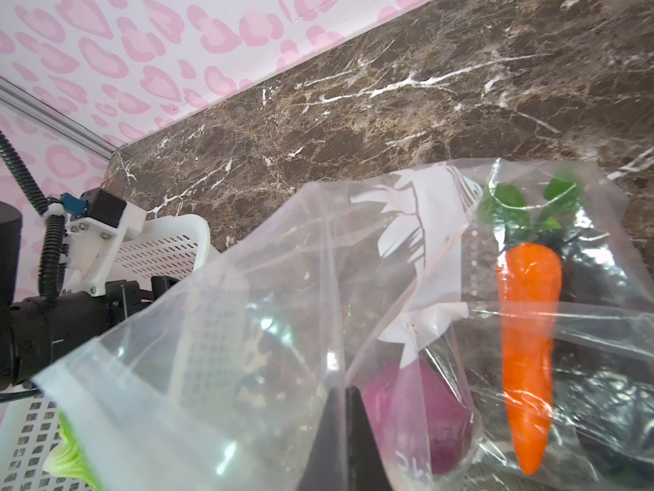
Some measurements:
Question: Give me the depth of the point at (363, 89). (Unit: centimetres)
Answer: 37.7 cm.

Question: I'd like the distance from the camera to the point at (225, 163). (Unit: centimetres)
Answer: 47.4 cm.

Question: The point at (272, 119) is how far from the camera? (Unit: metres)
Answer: 0.451 m.

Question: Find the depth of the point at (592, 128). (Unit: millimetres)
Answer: 229 mm.

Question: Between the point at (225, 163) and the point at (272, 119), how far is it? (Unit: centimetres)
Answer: 10.6 cm.

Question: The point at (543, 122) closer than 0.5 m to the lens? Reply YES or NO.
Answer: YES.

